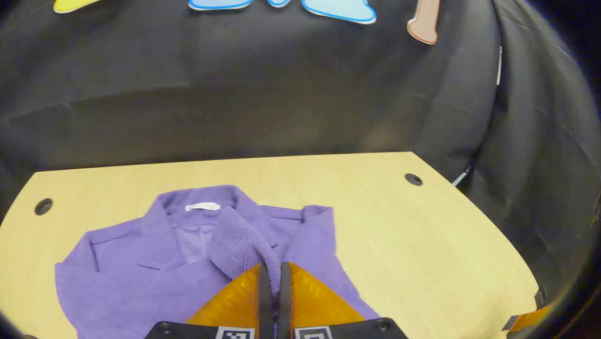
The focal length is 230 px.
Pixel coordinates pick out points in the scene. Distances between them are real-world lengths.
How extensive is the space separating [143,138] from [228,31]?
1.024ft

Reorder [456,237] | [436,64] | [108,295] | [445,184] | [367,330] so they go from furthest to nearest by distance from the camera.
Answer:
[445,184]
[436,64]
[456,237]
[108,295]
[367,330]

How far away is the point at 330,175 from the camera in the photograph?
50.7 centimetres

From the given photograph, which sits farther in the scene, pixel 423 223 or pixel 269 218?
pixel 423 223

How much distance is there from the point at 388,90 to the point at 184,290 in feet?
2.00

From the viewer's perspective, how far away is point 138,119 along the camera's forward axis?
14.39 inches

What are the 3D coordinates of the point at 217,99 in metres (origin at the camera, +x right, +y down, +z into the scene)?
(-0.162, -0.159, 0.402)

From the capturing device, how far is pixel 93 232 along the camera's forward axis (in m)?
0.21

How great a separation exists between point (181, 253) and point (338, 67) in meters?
0.49

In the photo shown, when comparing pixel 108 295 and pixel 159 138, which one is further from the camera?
pixel 159 138

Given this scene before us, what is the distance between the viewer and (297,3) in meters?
0.32

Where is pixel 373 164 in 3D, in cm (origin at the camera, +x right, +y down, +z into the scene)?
(20.3, -1.5, 59.4)

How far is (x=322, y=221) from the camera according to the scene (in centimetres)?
30.7

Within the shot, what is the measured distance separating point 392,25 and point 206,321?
0.63m

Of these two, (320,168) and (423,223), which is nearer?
(423,223)

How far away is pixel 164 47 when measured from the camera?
1.008ft

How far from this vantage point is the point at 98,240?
209 mm

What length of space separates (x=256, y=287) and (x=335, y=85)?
1.524ft

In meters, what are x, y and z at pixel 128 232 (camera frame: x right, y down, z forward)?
(-0.247, 0.105, 0.241)

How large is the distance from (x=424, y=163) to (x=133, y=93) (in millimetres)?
843

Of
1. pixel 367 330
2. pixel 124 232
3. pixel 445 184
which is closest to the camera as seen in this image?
pixel 367 330

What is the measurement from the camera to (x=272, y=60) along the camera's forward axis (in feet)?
1.27

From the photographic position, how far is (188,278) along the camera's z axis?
0.21 m
